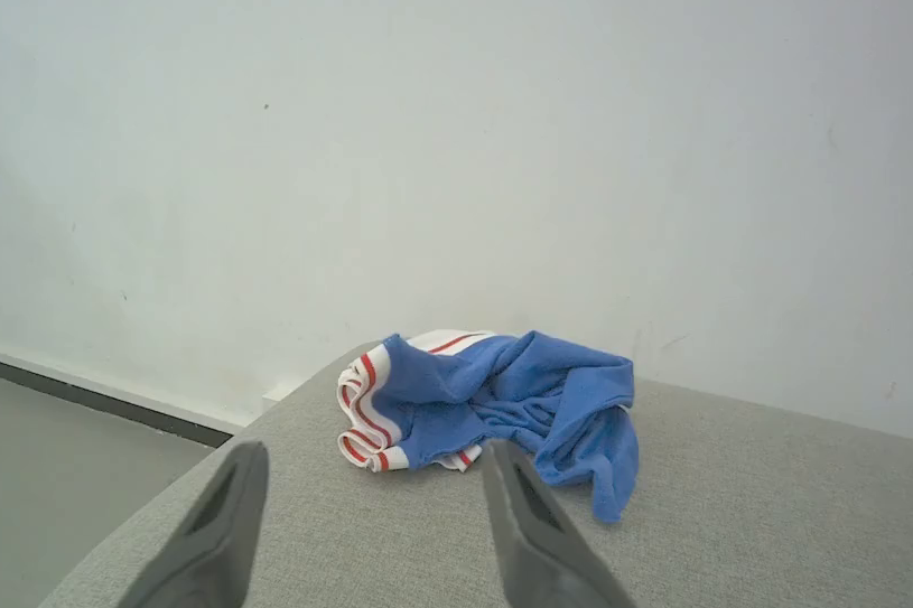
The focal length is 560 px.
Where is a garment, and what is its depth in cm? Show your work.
Position in the image: (444, 390)
Endpoints: (340, 376), (637, 440)
Size in pixels = sqrt((637 - 340)**2 + (440 - 376)**2) = 304 px
Actual size ~ 18.9 cm
Distance from the camera = focal length * actual size / size in pixels = 560 * 18.9 / 304 = 34.8 cm
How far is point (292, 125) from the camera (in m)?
0.730
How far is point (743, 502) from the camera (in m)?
0.331
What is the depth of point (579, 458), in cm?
34.0
